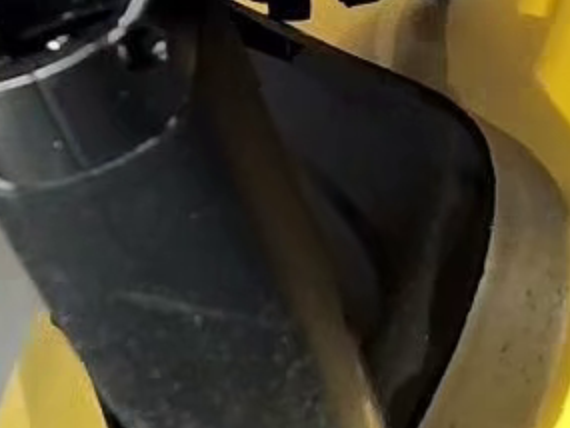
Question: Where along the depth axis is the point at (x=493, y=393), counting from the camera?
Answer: ~4.7 in

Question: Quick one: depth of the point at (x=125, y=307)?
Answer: ~2.5 in

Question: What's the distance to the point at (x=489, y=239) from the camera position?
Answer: ~4.6 in

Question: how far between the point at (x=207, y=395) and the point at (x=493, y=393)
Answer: ~2.8 in

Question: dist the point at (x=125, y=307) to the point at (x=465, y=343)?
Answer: ~2.9 in

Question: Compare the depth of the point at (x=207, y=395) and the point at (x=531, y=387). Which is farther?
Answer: The point at (x=531, y=387)

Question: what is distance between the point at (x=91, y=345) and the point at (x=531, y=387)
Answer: ~3.8 in

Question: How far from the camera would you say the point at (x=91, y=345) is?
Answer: ~2.6 in

